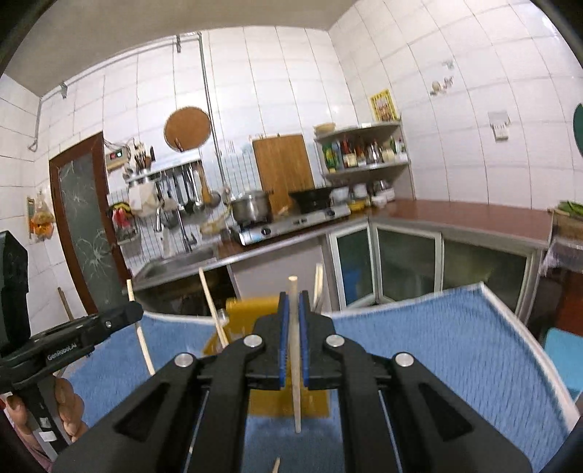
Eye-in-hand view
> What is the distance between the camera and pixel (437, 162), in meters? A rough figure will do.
Maybe 1.30 meters.
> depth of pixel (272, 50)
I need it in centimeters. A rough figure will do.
Its depth is about 152 centimeters.
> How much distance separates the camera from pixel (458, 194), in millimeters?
Somewhere near 1219 millimeters.
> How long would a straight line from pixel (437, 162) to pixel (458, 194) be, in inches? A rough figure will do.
Around 11 inches, point to point.
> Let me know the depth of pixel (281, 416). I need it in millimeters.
Its depth is about 241 millimeters.
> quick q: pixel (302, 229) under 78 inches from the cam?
Yes
